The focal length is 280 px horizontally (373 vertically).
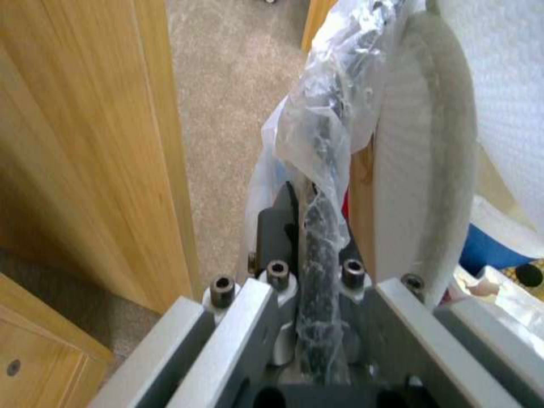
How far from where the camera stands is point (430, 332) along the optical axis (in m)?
0.07

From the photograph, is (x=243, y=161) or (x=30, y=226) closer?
(x=30, y=226)

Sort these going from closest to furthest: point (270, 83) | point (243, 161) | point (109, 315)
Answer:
point (109, 315)
point (243, 161)
point (270, 83)

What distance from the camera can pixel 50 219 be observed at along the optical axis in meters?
0.32

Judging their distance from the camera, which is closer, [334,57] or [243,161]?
[334,57]

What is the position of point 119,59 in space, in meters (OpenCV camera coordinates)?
(-0.079, -0.057, 0.146)

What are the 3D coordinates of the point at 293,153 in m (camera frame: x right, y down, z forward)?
(0.010, -0.017, 0.122)

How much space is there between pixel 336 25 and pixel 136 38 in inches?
3.85

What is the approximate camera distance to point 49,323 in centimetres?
29.0

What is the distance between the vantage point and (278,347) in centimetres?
9.8

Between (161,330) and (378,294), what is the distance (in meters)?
0.07

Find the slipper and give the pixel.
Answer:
(425,170)

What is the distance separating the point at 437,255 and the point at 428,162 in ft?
0.12

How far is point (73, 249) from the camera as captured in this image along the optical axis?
14.55 inches

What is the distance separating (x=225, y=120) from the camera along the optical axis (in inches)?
28.02

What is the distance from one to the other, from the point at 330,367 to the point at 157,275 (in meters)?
0.30

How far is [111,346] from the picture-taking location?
0.46 metres

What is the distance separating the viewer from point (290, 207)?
12.6 centimetres

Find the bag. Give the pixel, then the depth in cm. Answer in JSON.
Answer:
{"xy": [318, 125], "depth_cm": 11.4}
